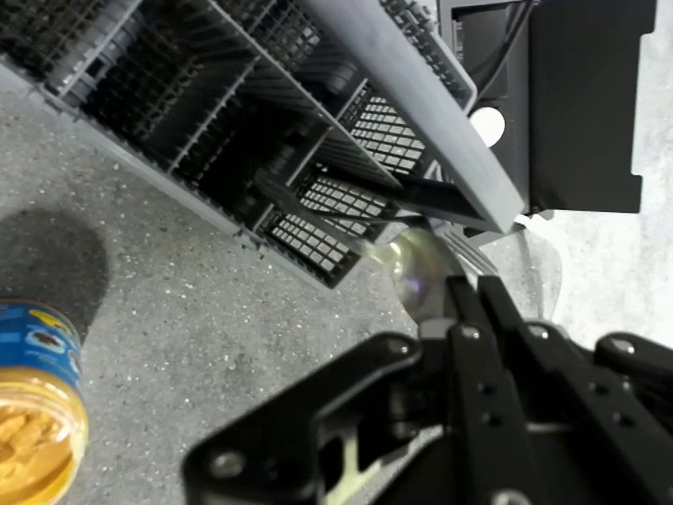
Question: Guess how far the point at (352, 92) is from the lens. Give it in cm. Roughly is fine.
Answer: 27

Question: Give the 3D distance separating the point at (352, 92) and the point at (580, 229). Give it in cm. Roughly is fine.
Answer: 43

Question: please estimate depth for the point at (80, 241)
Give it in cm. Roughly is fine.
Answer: 35

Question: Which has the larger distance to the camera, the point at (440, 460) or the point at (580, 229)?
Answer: point at (580, 229)

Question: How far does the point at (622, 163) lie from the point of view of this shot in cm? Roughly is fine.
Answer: 48

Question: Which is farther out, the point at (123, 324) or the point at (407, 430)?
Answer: point at (123, 324)

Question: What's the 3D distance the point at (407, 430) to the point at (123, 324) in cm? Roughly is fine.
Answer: 30

